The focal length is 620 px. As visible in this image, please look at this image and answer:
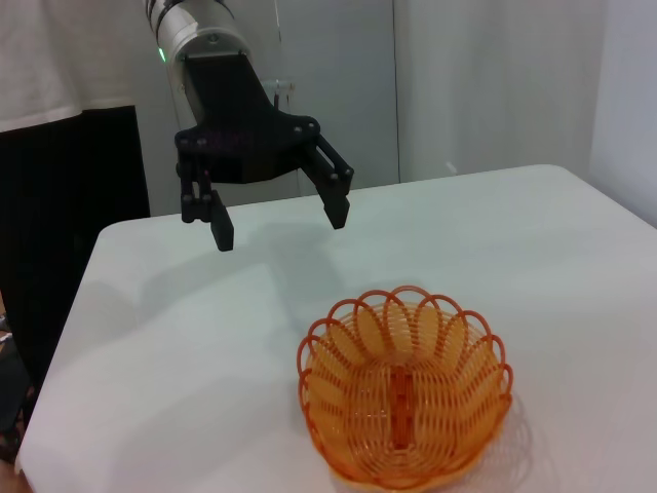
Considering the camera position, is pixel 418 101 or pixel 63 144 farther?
pixel 418 101

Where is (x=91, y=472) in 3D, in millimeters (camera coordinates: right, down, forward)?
(-162, 150, 419)

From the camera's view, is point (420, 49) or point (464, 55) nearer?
point (464, 55)

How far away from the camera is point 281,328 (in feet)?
1.817

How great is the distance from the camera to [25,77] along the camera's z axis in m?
1.125

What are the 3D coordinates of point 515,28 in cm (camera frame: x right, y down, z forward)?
(36.1, -44.1, 125.8)

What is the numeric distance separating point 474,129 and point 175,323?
1163 mm

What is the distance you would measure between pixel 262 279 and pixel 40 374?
1.072 metres

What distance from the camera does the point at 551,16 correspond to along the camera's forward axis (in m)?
1.114

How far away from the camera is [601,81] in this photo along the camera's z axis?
30.39 inches

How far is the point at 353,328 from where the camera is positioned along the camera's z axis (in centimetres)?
49.4

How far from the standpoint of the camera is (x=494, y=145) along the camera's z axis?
1.450 metres

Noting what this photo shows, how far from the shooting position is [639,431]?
0.427 metres

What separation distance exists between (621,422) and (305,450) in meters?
0.220

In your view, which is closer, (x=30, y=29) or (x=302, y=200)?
(x=302, y=200)

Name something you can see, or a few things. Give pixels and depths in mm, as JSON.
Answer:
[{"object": "basket", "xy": [403, 385], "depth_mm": 460}]

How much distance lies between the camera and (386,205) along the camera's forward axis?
0.770 metres

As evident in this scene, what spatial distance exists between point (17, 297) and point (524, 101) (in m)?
1.139
